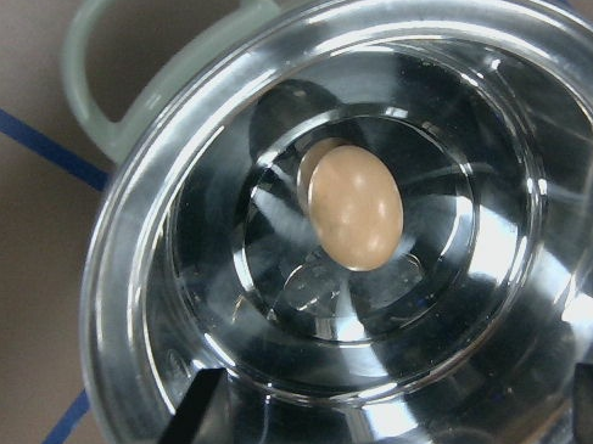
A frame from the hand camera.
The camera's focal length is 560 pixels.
Given the wrist camera frame, should the end effector be moved up or down to point directly at the pot @ (526, 140)?
A: up
B: down

A

For the TCP to reach the tan egg @ (356, 209), what translation is needed in the TCP frame?
A: left: 11 mm, up: 34 mm and forward: 85 mm
B: left: 11 mm, down: 34 mm and forward: 85 mm

A

So is the pot @ (526, 140) left of the fingers, or right of them?
A: left
B: right

B

